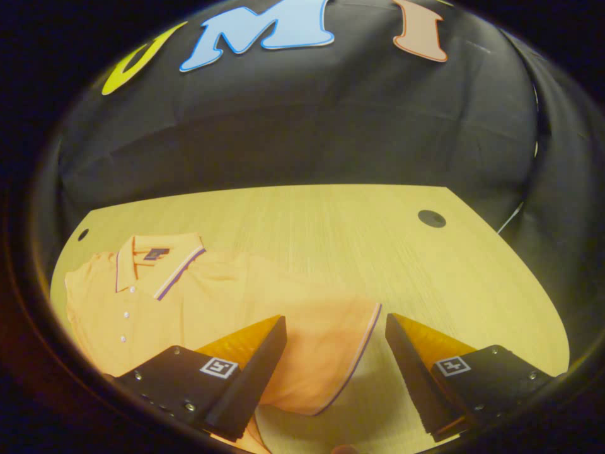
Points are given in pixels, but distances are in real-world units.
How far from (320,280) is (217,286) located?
0.376ft

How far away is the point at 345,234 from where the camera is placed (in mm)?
260

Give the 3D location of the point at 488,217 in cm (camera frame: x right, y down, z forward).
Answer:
(53.3, -3.9, 39.9)

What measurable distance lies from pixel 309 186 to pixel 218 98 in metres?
0.28

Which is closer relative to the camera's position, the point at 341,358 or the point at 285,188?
the point at 341,358

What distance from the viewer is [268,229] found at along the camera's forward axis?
27.7 centimetres

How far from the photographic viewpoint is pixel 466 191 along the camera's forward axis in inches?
15.15

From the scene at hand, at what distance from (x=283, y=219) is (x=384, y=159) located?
10.12 inches

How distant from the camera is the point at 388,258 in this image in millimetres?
219

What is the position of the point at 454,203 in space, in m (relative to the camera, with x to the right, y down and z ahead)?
(0.304, -0.058, 0.319)

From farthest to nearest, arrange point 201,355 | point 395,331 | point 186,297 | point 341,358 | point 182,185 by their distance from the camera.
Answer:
1. point 182,185
2. point 186,297
3. point 341,358
4. point 395,331
5. point 201,355

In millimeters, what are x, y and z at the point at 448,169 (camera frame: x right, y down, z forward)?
(341, -161, 370)

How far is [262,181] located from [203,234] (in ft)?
0.59

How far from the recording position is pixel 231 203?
0.34 metres

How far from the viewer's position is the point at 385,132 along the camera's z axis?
1.100 feet

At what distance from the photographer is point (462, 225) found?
0.848 ft

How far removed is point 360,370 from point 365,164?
39.5 cm

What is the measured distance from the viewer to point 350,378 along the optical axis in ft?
0.37

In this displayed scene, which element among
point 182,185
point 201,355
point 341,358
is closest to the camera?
point 201,355

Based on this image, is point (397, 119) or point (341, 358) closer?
point (341, 358)

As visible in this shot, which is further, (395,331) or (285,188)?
(285,188)

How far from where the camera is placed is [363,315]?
16.2 centimetres

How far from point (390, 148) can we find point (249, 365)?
0.44 metres
